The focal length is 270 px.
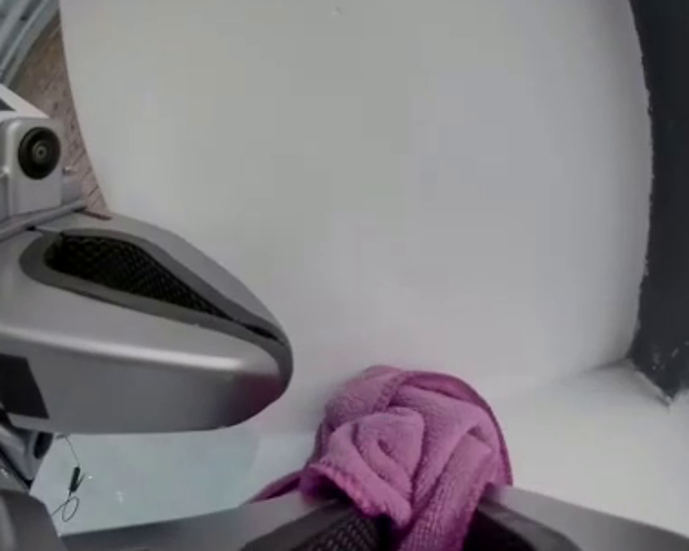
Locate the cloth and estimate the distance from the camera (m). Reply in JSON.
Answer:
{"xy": [409, 448], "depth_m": 0.075}

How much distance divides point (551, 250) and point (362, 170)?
3.38 inches

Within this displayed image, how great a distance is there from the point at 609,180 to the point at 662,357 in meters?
0.090

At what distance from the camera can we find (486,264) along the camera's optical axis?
107mm

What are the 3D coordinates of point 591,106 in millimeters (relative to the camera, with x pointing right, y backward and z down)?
(89, -75, -73)

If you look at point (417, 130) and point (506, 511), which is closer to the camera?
point (506, 511)

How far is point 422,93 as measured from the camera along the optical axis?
93 millimetres

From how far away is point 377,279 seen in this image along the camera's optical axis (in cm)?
12.0

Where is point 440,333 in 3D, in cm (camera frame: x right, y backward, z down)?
(4.5, -12.2, 2.7)

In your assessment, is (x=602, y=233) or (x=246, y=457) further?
(x=246, y=457)

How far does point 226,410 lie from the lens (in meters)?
0.066

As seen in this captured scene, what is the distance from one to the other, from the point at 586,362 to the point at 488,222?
102 millimetres

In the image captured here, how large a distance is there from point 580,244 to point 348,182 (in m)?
0.103

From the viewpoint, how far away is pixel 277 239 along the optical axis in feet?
0.405

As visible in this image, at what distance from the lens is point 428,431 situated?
8.1 centimetres

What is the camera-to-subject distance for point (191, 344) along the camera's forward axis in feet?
0.203

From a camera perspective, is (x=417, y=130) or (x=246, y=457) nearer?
(x=417, y=130)

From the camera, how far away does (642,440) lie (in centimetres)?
5.9
